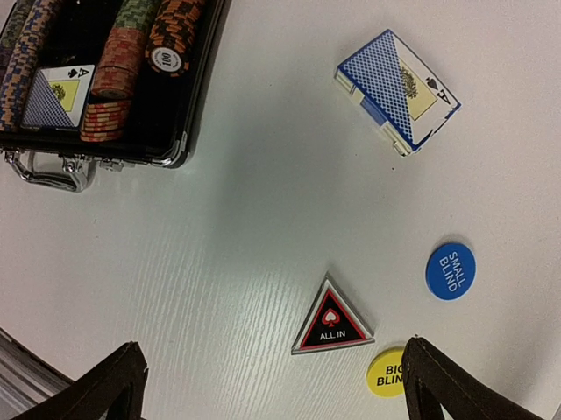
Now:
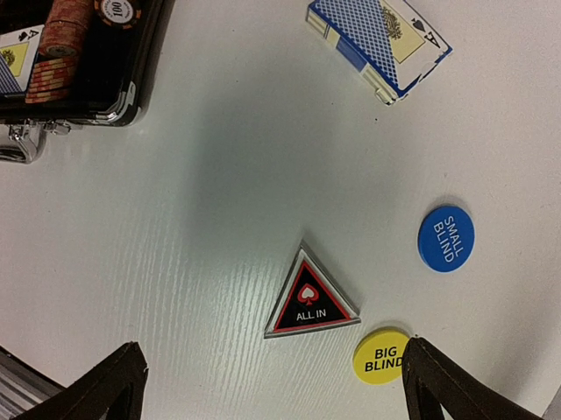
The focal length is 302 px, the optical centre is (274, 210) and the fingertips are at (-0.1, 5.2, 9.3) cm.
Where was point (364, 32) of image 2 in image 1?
[385, 92]
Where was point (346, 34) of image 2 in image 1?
[369, 94]
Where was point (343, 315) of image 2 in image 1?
[359, 336]
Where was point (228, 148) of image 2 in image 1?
[264, 191]
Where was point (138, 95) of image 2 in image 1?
[188, 141]
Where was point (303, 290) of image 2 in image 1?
[327, 314]
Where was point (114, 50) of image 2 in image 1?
[163, 96]
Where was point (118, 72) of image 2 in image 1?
[169, 118]
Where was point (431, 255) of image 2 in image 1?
[437, 285]
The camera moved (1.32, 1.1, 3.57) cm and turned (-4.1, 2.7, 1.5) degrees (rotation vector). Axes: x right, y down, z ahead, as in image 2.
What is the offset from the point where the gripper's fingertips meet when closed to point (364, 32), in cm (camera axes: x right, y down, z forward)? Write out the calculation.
In image 1: (385, 92)
Lens distortion: too large to triangulate
Depth by eye ≈ 17.2 cm
Right of the camera ≈ 6.0 cm
Down from the camera ≈ -12.0 cm
From the fingertips = (right, down, depth) - fingertips = (6.0, -12.0, 17.2) - (-0.1, 5.2, 9.3) = (6.1, -17.2, 7.9) cm
Between the fingers? no
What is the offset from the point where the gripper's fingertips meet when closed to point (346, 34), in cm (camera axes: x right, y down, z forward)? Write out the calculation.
In image 1: (369, 94)
Lens distortion: too large to triangulate
Depth by eye ≈ 17.2 cm
Right of the camera ≈ 4.8 cm
Down from the camera ≈ -11.6 cm
From the fingertips = (right, down, depth) - fingertips = (4.8, -11.6, 17.2) - (-0.1, 5.2, 9.3) = (4.9, -16.8, 7.9) cm
Between the fingers? no
